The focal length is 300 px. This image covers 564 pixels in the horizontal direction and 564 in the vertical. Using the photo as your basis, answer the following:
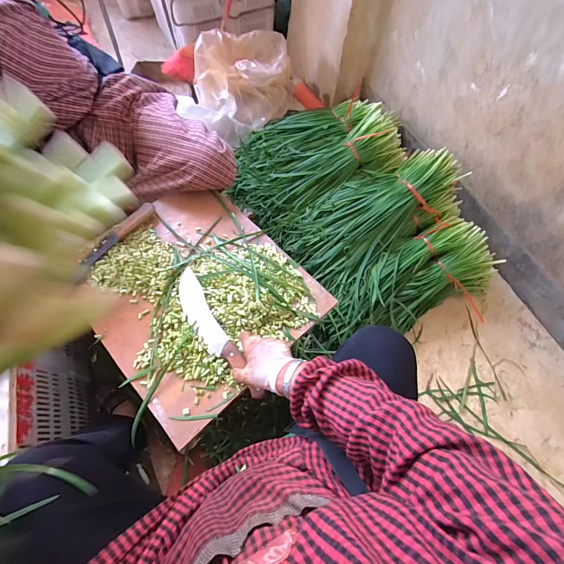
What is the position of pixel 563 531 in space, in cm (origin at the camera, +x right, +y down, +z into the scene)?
(19.8, 17.6, 21.0)

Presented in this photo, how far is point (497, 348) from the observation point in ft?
2.985

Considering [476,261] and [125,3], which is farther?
[125,3]

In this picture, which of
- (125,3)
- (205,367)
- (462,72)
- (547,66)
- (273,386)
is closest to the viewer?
(273,386)

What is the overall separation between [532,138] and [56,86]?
111.2 centimetres

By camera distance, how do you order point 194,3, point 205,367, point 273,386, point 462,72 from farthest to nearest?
point 194,3
point 462,72
point 205,367
point 273,386

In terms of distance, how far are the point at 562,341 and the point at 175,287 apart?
114.0cm

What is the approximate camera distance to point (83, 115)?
0.696 m

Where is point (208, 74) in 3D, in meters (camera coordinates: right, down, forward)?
(-0.257, -0.726, 1.043)

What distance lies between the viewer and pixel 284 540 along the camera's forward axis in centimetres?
26.4

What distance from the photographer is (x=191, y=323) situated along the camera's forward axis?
23.85 inches

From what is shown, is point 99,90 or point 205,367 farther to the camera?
point 99,90

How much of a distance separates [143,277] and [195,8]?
1.121m

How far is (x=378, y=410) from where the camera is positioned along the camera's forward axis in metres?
0.348

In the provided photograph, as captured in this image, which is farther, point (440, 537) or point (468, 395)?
point (468, 395)

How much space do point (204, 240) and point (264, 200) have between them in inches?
13.99

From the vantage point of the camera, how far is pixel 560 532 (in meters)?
0.209

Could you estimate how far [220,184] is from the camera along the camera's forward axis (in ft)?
2.363

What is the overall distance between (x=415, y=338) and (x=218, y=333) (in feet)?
2.026

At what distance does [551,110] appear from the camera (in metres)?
0.692

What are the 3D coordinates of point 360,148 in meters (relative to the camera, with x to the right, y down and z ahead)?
(0.241, -0.409, 0.911)

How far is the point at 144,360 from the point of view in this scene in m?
0.583

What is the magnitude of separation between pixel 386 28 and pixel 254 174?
0.669m
